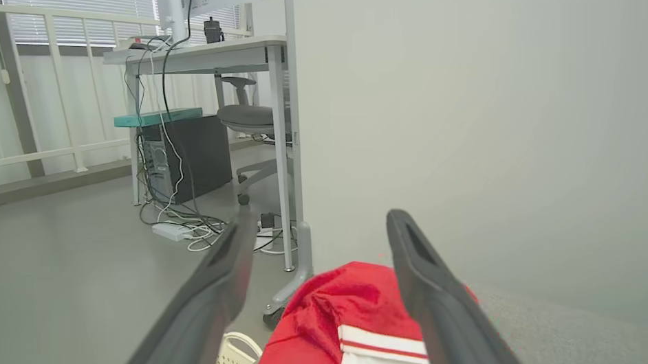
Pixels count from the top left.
From the look of it, the point at (4, 362) is 863 mm from the camera.
From the viewpoint of this photo, the point at (450, 97) is 670 mm away.
Measured point to point, the point at (430, 35) and the point at (606, 267) are 544 mm apart.
From the viewpoint of this photo, the point at (430, 35) is 664 mm away.
Seen from the camera, the point at (69, 139) lies at a depth of 2338 mm.
Between the point at (606, 267) and the point at (495, 315), the nearer to the camera turns out to be the point at (495, 315).
The real-world distance between the point at (69, 139) and the point at (4, 362) is approximately 1886 mm.
Measured from the camera, the point at (437, 4) is 645 mm away.
